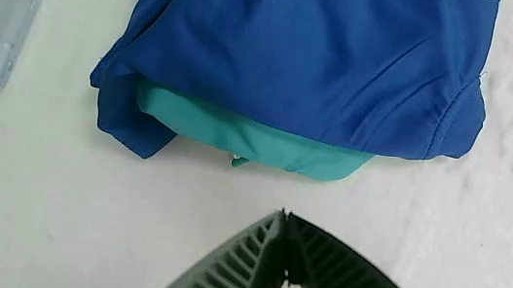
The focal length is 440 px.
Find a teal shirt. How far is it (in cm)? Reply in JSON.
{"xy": [283, 148], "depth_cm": 27.5}
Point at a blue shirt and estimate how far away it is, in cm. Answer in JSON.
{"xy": [331, 37], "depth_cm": 26.0}
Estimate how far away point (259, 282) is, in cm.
10.2
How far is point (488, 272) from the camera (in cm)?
26.8
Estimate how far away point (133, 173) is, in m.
0.333
